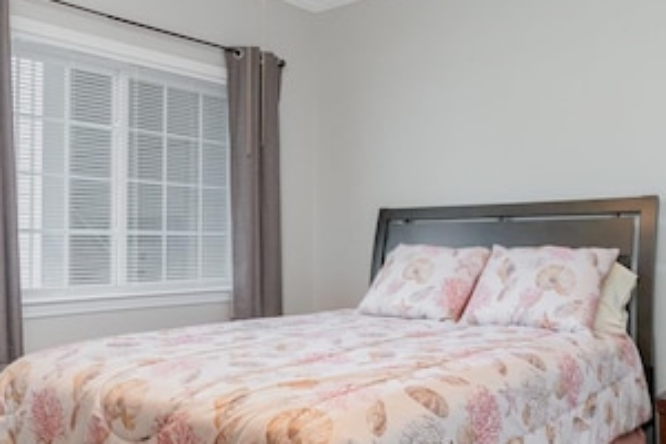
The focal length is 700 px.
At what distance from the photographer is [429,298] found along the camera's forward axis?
10.6 ft

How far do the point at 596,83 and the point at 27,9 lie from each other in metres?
2.65

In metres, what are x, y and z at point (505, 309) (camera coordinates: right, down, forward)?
(0.74, 0.38, 2.95)

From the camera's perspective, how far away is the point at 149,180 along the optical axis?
3.76 meters

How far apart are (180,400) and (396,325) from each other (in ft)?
4.82

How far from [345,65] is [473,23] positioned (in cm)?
96

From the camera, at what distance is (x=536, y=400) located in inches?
81.7

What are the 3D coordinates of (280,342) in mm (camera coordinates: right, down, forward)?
(-185, 440, 2499)

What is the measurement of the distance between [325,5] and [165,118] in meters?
1.41

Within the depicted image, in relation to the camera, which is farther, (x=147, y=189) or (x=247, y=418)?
(x=147, y=189)

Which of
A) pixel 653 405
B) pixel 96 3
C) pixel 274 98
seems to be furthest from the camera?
pixel 274 98

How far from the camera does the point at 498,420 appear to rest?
188 cm

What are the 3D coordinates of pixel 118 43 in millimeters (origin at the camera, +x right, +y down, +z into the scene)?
(-1056, -876, 3593)

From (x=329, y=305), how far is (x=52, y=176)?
185 centimetres

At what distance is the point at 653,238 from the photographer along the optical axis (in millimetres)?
3020

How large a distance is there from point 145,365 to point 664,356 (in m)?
2.28

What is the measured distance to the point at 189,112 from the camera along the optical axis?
397 cm

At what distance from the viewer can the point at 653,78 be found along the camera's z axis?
317cm

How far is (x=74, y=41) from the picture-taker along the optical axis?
341cm

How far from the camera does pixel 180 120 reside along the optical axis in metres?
3.92

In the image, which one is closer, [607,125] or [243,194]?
[607,125]

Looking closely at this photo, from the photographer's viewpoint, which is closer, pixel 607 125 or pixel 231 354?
pixel 231 354

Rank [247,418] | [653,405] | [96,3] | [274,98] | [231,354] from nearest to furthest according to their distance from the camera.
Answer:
[247,418], [231,354], [653,405], [96,3], [274,98]
